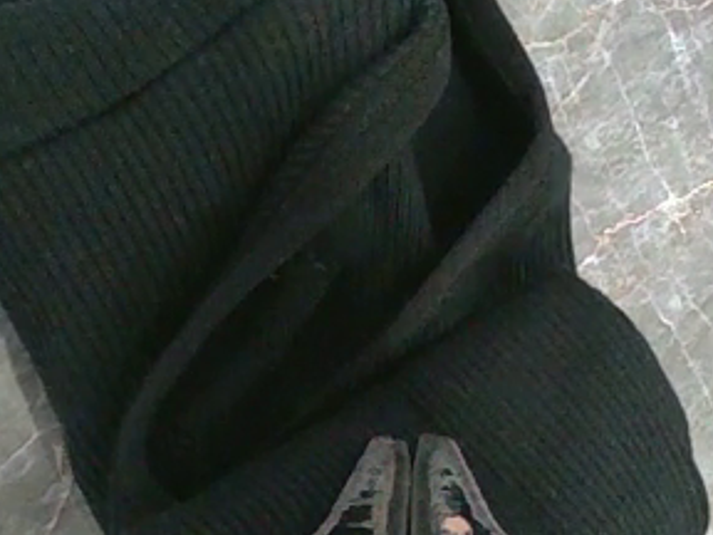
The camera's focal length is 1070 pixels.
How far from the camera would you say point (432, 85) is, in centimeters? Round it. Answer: 16 cm
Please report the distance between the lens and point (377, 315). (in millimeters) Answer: 160 mm
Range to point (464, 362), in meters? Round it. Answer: 0.16 m
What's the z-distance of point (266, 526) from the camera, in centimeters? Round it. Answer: 14 cm
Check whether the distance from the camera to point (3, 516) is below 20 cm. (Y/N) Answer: Y
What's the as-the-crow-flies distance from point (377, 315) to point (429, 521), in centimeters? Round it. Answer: 6 cm
